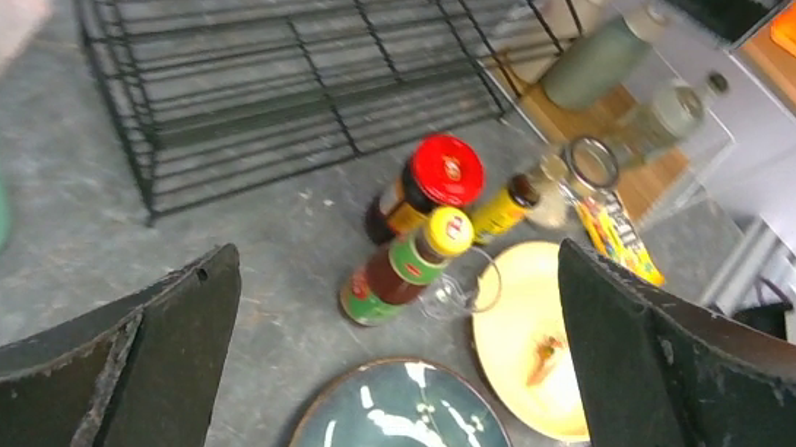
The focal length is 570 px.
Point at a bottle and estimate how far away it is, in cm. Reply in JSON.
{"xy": [411, 262], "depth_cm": 42.2}
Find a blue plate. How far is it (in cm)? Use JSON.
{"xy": [398, 412], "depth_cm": 50.2}
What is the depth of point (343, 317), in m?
0.534
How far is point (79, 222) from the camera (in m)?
0.481
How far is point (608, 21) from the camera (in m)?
0.673
